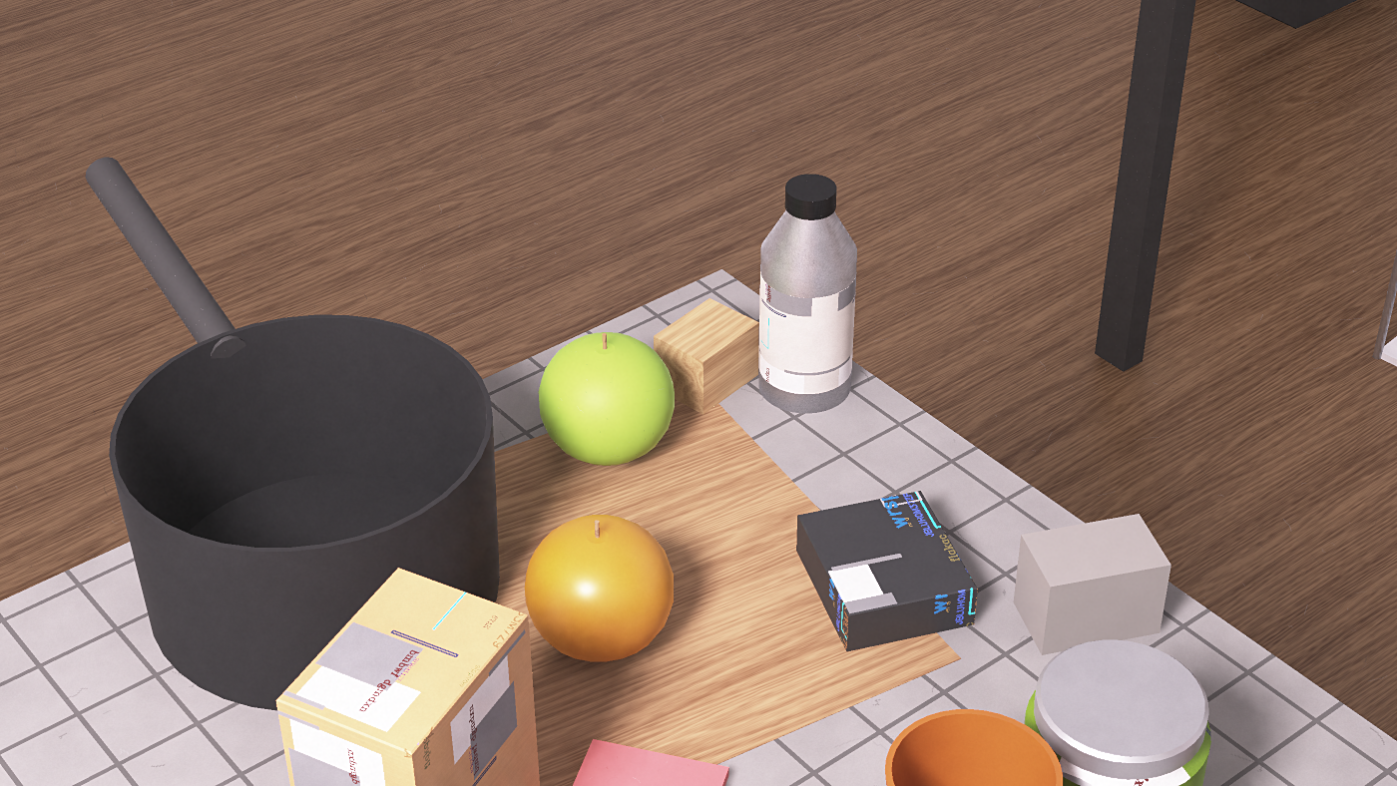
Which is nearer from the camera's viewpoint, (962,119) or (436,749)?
(436,749)

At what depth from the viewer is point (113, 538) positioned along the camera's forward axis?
243.5 centimetres

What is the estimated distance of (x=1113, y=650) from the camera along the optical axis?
106.2cm

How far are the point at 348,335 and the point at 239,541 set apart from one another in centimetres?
13.4

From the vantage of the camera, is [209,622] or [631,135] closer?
[209,622]

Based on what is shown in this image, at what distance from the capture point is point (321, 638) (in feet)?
3.724

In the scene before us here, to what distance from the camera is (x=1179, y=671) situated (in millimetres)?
1051

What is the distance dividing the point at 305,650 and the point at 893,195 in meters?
1.937

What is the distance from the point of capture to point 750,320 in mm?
1374

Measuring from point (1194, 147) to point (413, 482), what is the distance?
78.63 inches

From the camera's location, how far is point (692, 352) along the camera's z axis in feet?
4.421

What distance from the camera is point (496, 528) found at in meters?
1.219

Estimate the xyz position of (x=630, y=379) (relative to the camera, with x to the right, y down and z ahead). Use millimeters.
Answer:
(-39, -8, 1283)

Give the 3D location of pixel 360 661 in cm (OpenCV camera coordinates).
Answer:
(-14.9, 11.8, 97.9)

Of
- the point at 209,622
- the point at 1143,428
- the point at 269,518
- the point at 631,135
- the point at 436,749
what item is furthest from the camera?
the point at 631,135

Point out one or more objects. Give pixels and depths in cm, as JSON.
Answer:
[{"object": "pot", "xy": [290, 474], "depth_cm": 130.9}, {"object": "bottle", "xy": [807, 301], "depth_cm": 131.5}]

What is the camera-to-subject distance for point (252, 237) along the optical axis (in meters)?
2.901

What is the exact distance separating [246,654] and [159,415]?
158 mm
